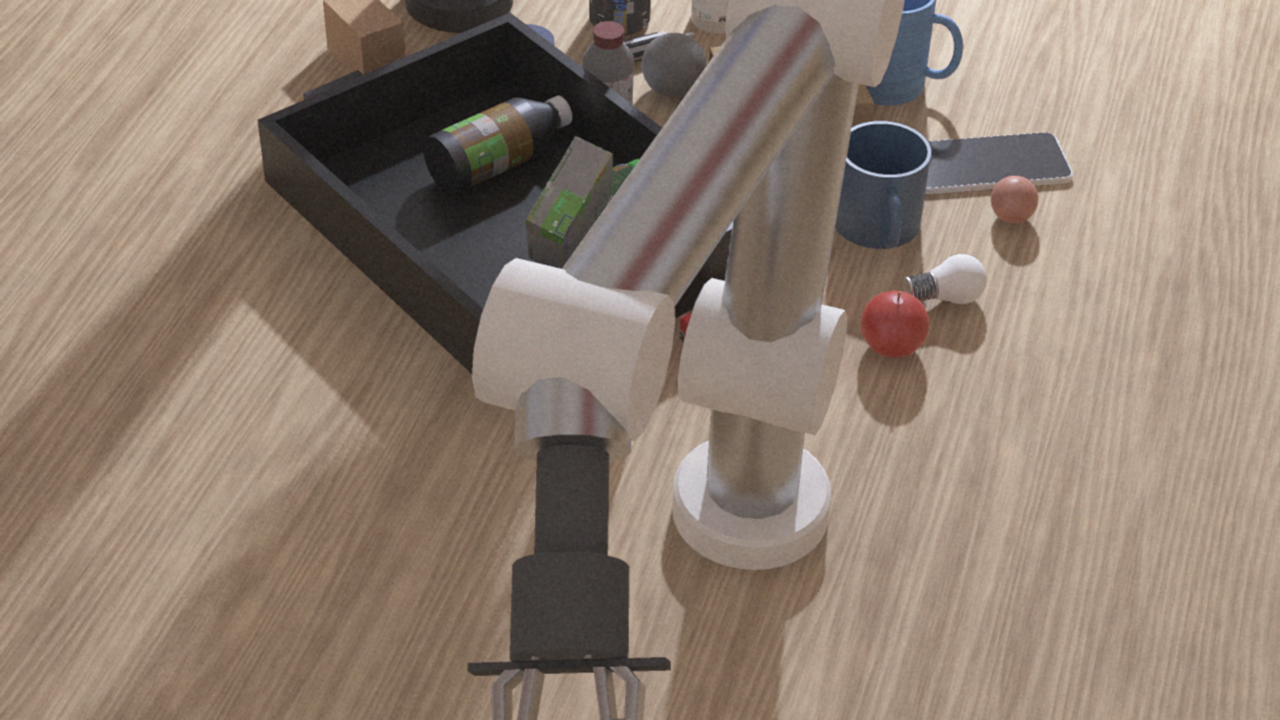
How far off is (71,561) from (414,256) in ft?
1.317

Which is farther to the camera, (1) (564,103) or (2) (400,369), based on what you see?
(1) (564,103)

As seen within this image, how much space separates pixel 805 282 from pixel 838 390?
1.037 ft

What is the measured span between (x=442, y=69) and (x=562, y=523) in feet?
2.930

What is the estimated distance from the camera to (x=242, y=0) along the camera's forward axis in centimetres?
231.6

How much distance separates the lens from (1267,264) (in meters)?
2.028

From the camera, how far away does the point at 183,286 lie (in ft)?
6.471

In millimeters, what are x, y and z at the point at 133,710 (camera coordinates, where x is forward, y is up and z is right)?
(1617, -266, -384)

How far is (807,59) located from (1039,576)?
0.510 meters

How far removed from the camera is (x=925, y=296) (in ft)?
6.407

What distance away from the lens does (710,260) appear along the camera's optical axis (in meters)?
1.939

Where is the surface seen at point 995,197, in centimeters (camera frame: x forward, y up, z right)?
(204.5, 15.6, 34.1)

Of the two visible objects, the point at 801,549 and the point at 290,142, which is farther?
the point at 290,142

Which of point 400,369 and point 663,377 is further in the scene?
point 400,369

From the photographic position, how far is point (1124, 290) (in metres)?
1.996

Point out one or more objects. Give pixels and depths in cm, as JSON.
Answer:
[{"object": "ball", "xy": [673, 64], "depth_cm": 215.5}]

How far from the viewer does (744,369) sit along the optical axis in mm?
1610

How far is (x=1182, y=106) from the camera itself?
221.1cm
